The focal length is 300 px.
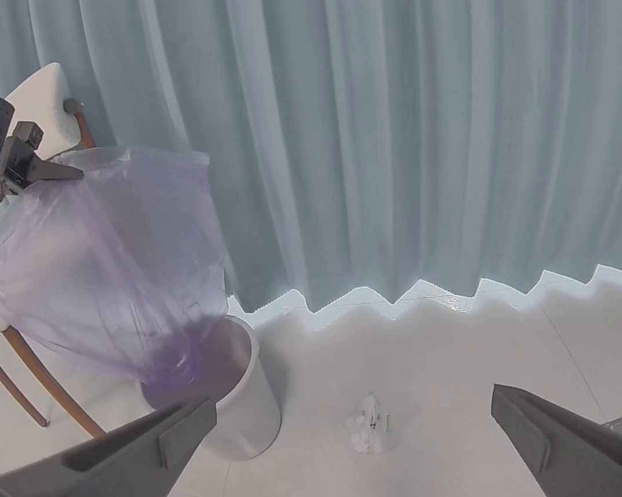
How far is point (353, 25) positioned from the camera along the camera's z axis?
1.594ft

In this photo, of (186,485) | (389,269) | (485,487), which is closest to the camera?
(485,487)

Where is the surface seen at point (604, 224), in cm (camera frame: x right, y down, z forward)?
(84.5, -7.5, 62.7)

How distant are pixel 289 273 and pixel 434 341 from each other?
0.427 meters

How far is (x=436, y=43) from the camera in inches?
18.72

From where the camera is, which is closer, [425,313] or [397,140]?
[397,140]

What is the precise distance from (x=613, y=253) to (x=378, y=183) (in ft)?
2.687

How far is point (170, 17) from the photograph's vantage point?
1.670ft

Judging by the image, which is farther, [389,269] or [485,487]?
[389,269]

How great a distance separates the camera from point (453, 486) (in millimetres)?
410

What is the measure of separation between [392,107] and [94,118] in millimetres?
662

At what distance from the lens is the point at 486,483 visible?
0.395m

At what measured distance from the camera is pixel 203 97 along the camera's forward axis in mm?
611

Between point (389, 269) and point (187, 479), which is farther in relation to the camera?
point (389, 269)

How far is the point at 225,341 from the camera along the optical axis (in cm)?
60.1

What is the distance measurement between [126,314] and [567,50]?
94.3 centimetres

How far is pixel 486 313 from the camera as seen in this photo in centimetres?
73.0

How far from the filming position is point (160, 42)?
0.529 metres

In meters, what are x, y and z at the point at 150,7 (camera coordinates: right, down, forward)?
(-0.346, -0.485, 0.490)

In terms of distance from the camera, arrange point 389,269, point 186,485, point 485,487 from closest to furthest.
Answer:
point 485,487 → point 186,485 → point 389,269

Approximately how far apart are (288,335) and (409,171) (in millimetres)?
524

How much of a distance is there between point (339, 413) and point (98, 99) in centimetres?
87.7

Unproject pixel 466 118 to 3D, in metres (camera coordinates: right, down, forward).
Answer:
(0.317, -0.276, 0.548)
